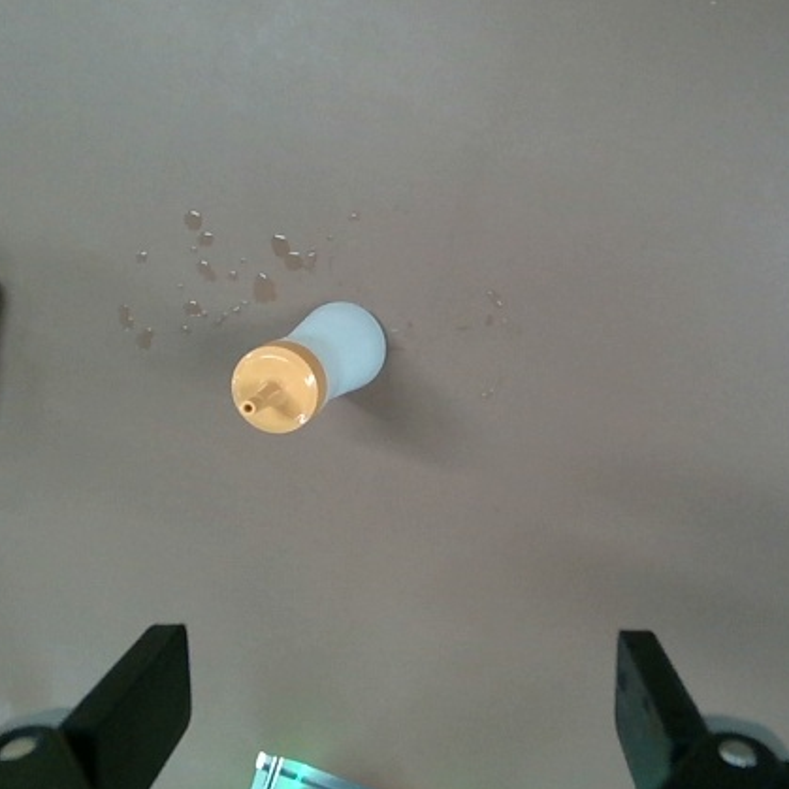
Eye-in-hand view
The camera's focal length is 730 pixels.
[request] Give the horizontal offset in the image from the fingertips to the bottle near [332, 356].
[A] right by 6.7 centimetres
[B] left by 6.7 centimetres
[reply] B
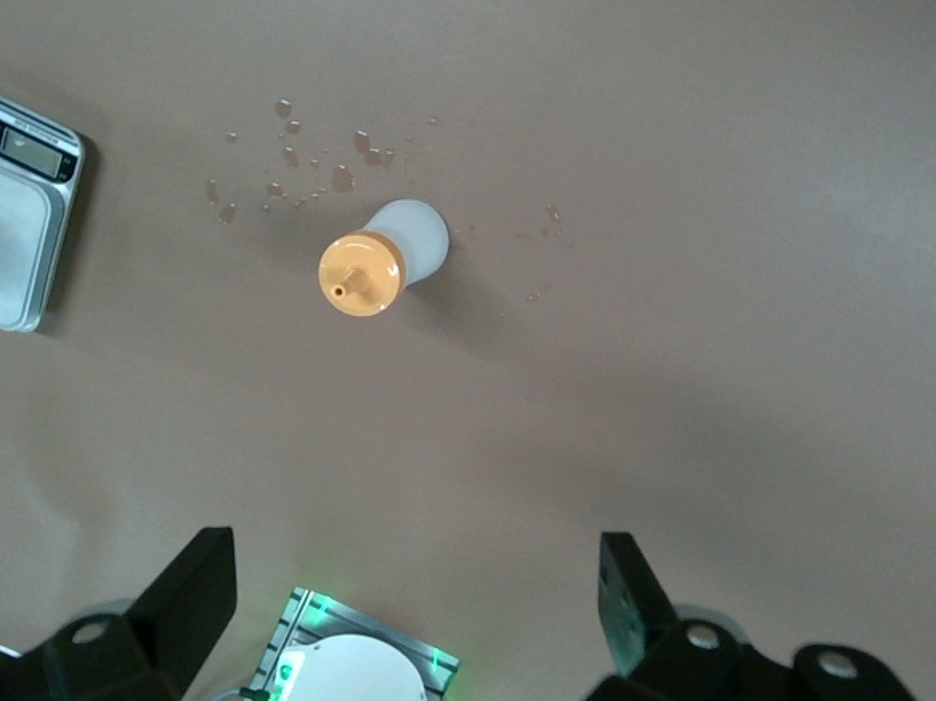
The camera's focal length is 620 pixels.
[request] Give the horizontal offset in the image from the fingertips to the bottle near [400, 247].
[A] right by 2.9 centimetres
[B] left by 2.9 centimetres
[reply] B
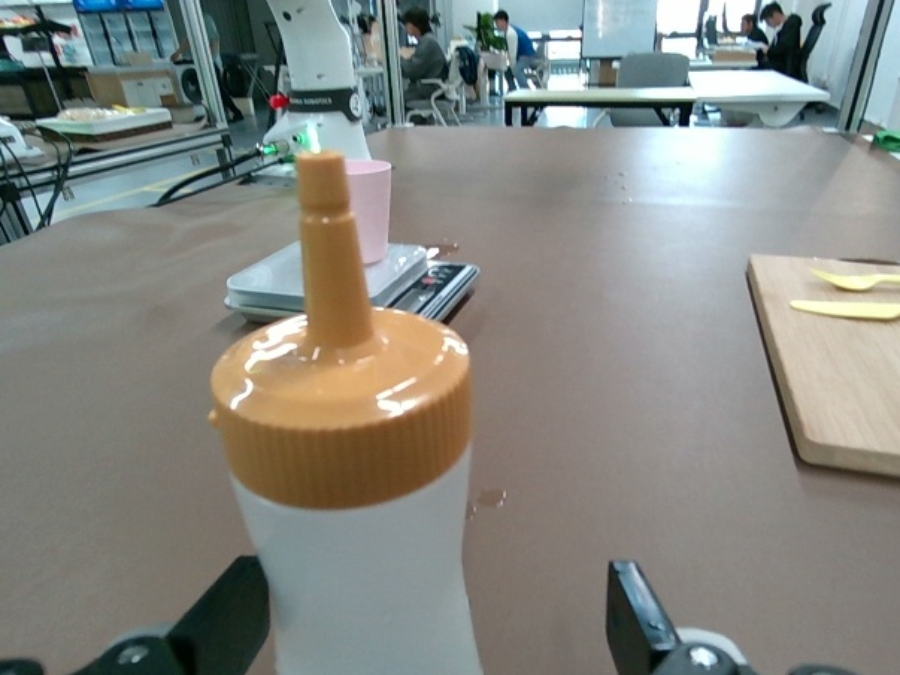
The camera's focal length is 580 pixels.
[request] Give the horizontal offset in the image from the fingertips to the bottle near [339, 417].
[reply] Left by 1.3 centimetres
